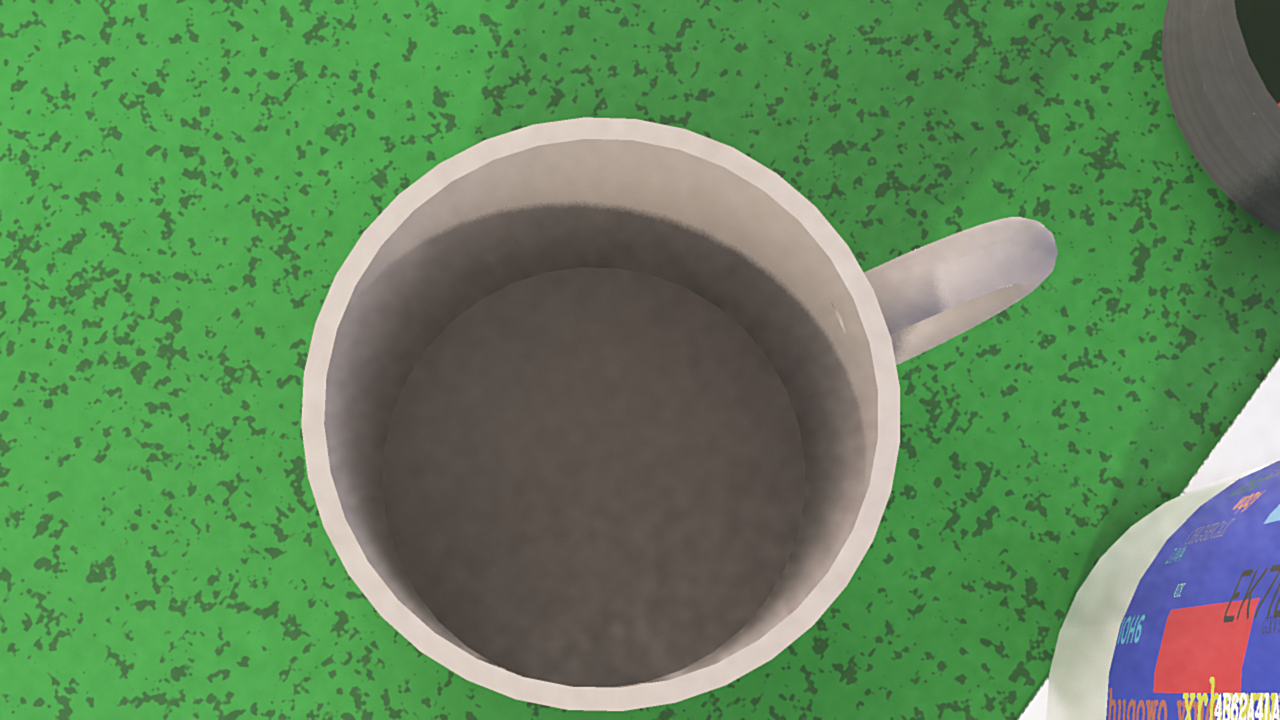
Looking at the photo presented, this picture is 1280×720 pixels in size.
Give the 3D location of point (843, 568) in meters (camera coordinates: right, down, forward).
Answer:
(0.027, 0.028, 0.267)

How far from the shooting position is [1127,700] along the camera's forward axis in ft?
0.988

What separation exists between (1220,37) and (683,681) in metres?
0.154

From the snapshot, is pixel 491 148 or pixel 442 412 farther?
pixel 442 412

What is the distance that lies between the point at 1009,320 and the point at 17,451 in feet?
0.583

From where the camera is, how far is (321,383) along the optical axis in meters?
0.268

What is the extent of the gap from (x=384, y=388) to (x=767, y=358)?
6.9 cm

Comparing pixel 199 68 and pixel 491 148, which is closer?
pixel 491 148

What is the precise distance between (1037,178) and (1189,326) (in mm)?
38

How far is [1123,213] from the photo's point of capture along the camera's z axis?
368mm

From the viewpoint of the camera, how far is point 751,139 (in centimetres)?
36.8

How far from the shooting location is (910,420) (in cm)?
36.0

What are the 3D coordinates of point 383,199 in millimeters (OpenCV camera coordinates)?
(-46, -29, 364)

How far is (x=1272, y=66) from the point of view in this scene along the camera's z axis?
0.324 metres

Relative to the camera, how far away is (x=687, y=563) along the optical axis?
0.351 metres

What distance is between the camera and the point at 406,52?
36.8cm

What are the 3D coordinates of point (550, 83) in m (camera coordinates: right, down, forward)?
(-0.016, -0.050, 0.368)

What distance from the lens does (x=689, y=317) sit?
358 millimetres

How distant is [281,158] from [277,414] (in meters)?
0.047

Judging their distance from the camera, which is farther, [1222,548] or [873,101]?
[873,101]

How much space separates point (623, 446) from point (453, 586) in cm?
3.8
